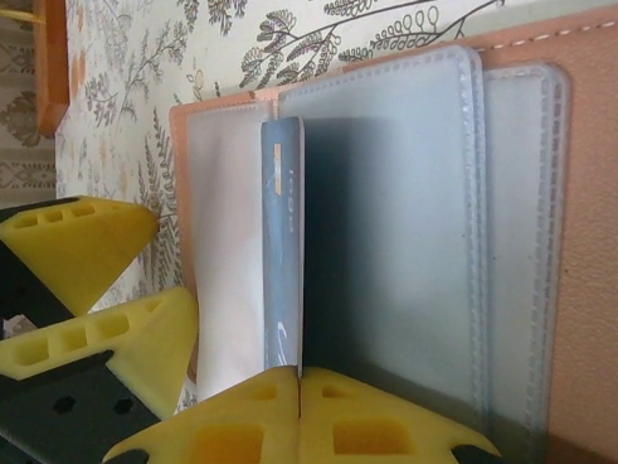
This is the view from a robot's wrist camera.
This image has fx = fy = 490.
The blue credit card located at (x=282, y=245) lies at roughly 10.0 cm from the camera.
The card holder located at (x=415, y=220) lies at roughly 9.0 cm from the camera.
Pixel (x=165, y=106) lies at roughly 21.3 cm from the camera.
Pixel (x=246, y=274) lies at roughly 15.1 cm from the camera.
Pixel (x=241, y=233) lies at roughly 15.3 cm from the camera.
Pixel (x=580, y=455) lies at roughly 7.0 cm from the camera.
